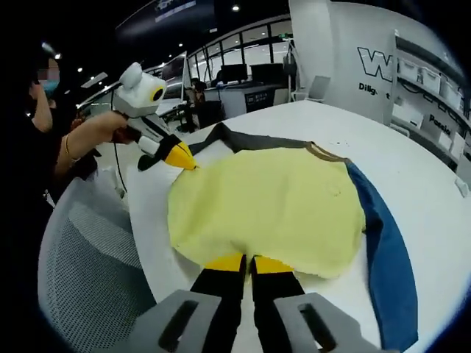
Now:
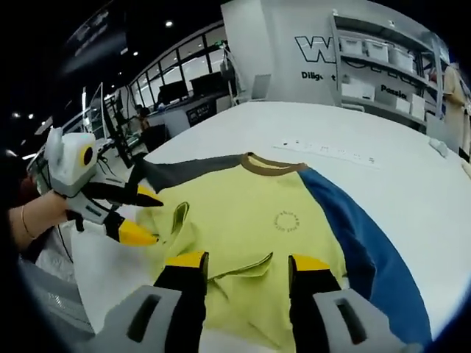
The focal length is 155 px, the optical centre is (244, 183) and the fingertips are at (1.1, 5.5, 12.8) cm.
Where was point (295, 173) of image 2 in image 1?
[342, 163]
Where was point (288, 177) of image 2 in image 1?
[337, 164]
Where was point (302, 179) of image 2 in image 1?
[346, 167]
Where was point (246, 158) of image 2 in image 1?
[309, 145]
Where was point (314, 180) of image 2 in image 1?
[354, 171]
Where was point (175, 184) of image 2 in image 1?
[253, 149]
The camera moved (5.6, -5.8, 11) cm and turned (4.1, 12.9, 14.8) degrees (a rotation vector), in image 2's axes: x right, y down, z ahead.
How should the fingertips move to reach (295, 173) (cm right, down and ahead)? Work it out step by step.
Same point in image 1: (342, 163)
Lens distortion: too large to triangulate
Estimated depth ≈ 25.8 cm
Right of the camera ≈ 8.8 cm
Down from the camera ≈ -1.7 cm
From the fingertips = (right, down, depth) - fingertips = (8.8, -1.7, 25.8) - (1.1, 5.5, 12.8) = (7.7, -7.2, 13.0) cm
Between the fingers? no
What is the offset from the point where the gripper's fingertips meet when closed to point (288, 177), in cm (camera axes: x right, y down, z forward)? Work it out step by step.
Same point in image 1: (337, 164)
Lens distortion: too large to triangulate
Estimated depth ≈ 26.0 cm
Right of the camera ≈ 7.7 cm
Down from the camera ≈ -1.1 cm
From the fingertips = (right, down, depth) - fingertips = (7.7, -1.1, 26.0) - (1.1, 5.5, 12.8) = (6.6, -6.6, 13.2) cm
Between the fingers? no
